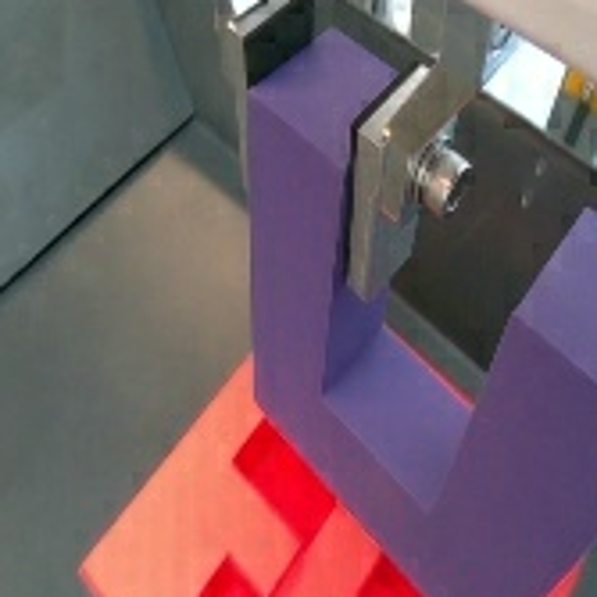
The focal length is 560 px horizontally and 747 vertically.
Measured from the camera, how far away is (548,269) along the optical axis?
0.361 ft

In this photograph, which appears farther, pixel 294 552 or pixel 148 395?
pixel 148 395

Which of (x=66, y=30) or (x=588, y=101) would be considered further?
(x=66, y=30)

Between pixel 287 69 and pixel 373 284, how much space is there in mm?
46

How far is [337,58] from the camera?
0.142m

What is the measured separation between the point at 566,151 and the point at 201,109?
1.148 ft

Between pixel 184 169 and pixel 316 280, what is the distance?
42.4 cm

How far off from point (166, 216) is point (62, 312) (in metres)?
0.113

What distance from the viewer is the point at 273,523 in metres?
0.342

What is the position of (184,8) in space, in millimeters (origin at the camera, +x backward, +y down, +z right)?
(-536, -207, -109)

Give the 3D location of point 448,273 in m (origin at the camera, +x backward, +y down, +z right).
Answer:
(-0.446, -0.015, 0.119)

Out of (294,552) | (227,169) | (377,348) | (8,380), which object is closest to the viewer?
(377,348)

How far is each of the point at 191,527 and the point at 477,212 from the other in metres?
0.262

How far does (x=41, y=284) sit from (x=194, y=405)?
168mm

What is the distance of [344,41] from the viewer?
0.479 ft

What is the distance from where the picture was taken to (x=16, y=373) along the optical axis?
1.459ft

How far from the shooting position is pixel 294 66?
5.57 inches

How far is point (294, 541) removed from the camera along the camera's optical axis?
33.7 cm

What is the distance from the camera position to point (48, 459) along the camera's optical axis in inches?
16.28

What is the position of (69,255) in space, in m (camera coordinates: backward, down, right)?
(-0.499, -0.029, -0.205)

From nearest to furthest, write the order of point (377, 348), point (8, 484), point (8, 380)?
point (377, 348), point (8, 484), point (8, 380)

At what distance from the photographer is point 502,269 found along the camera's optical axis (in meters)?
0.416

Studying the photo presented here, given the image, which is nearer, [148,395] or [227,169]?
[148,395]
